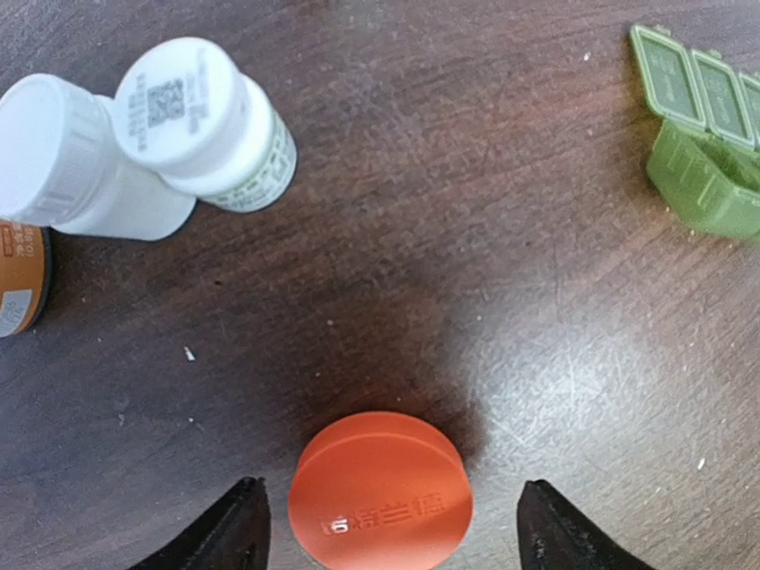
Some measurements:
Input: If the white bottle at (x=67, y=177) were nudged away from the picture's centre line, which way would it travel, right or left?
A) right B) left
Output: B) left
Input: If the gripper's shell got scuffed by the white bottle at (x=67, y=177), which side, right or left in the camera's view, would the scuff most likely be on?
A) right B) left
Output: B) left
